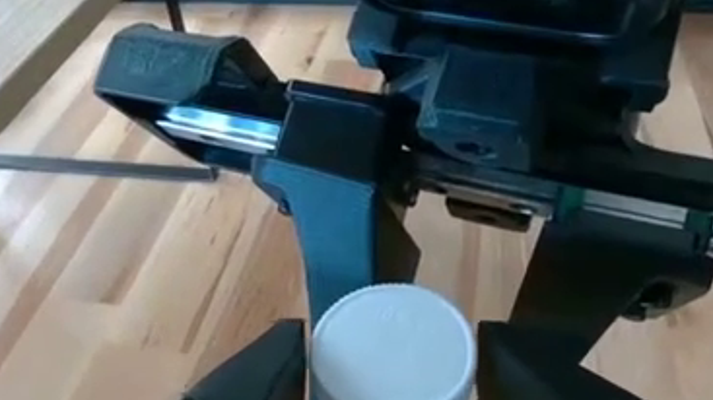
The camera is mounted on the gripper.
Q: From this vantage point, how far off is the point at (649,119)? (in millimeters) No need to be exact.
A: 403
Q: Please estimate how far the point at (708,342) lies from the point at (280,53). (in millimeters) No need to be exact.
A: 352
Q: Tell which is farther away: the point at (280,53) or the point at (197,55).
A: point at (280,53)
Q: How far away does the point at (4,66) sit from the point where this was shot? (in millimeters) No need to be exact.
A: 211
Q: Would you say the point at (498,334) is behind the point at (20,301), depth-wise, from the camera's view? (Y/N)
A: N
